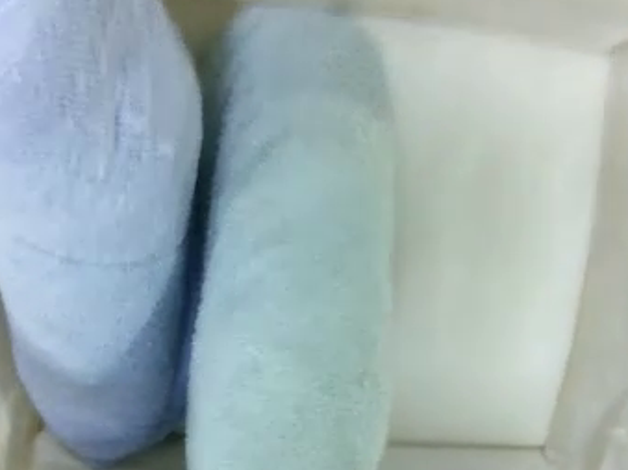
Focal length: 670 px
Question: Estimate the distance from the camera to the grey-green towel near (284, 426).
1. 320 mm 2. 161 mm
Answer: 2

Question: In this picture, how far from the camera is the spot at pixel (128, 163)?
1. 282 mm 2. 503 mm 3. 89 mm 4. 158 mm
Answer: 4

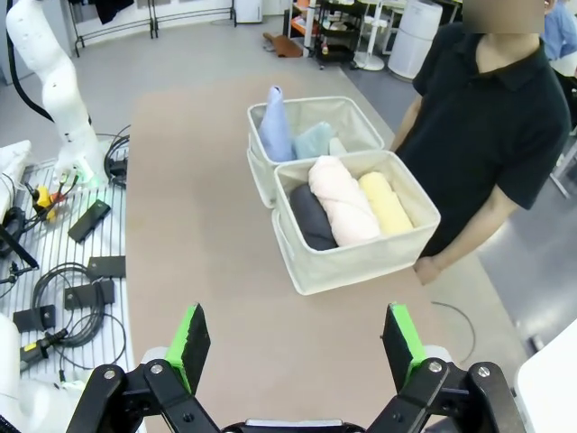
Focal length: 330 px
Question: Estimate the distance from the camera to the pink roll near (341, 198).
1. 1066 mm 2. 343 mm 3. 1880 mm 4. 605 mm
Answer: 4

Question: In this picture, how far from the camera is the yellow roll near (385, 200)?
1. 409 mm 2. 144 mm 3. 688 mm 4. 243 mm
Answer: 3

